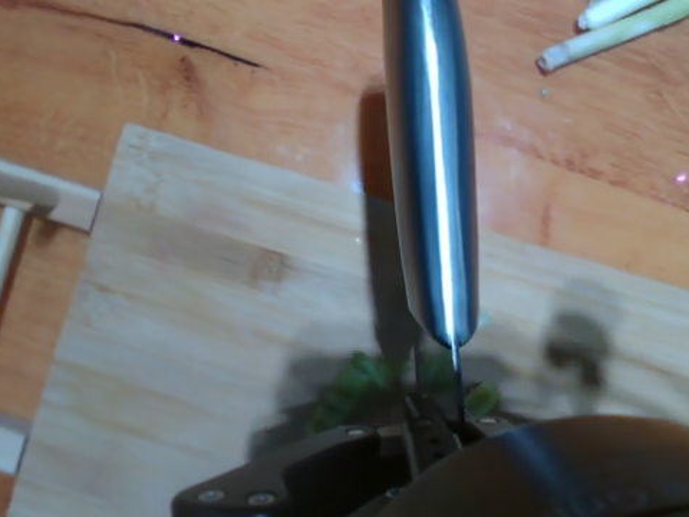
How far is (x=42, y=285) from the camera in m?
0.309

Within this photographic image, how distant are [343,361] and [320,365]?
10mm

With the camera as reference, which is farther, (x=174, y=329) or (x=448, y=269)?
(x=174, y=329)

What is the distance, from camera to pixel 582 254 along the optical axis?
12.05 inches

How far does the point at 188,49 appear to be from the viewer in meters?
0.310

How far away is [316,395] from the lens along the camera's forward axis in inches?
11.32

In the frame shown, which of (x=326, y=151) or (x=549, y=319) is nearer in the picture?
(x=549, y=319)

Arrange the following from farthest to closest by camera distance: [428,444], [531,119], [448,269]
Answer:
[531,119] > [448,269] > [428,444]

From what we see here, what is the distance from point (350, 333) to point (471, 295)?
0.115 metres

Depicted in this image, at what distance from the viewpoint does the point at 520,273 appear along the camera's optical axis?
0.939 ft

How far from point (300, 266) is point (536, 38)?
153 mm

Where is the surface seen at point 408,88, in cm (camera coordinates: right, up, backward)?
(1.7, 4.6, -17.7)

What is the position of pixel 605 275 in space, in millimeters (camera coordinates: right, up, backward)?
(113, -7, -288)

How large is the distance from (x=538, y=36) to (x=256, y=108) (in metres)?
0.136

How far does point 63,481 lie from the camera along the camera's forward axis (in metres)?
0.288

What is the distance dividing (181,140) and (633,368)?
0.729ft

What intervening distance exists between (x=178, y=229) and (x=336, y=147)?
8.3 cm

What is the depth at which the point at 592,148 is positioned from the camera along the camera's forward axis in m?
0.306

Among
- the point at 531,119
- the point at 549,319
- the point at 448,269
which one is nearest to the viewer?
the point at 448,269

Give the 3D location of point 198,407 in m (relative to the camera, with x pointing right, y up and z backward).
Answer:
(-0.065, -0.066, -0.288)

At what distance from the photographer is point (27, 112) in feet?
1.020

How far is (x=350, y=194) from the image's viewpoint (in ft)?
0.951
